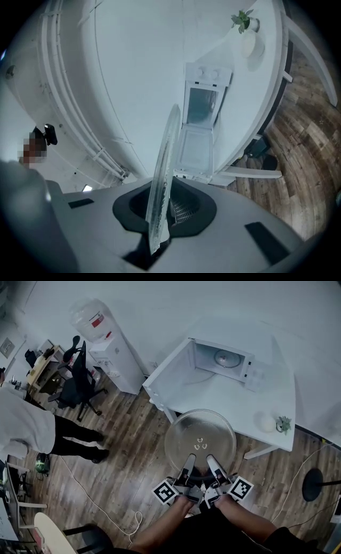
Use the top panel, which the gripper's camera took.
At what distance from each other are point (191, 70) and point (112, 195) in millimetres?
524

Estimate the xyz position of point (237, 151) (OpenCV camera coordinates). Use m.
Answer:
(0.301, 0.063, 0.296)

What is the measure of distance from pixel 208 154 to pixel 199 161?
0.077m

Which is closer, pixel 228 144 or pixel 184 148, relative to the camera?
pixel 228 144

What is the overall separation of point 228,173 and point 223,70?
60.4 centimetres

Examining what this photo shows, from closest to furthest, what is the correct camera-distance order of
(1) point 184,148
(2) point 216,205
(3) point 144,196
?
(2) point 216,205 → (3) point 144,196 → (1) point 184,148

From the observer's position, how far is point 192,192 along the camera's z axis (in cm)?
6.6

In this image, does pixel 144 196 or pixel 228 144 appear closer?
pixel 144 196

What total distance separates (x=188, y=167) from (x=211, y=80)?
1.669 feet

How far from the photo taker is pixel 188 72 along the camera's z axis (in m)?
0.356

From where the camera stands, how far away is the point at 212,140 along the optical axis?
54.6cm

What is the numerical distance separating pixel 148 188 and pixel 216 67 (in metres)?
0.538

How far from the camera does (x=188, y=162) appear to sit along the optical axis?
1.535ft

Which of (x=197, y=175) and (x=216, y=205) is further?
(x=197, y=175)

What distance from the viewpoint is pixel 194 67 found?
33.2 centimetres

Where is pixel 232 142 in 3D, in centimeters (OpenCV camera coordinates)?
(29.3, 2.4, 32.4)

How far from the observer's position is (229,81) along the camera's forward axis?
14.03 inches

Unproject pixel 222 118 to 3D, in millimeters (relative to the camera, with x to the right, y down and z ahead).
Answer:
(347, -119, 477)

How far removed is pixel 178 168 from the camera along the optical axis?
1.476 feet

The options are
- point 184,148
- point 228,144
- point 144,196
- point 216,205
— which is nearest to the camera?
point 216,205

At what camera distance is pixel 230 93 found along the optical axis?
1.203 feet

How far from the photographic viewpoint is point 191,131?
23.83 inches

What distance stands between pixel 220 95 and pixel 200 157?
408 mm
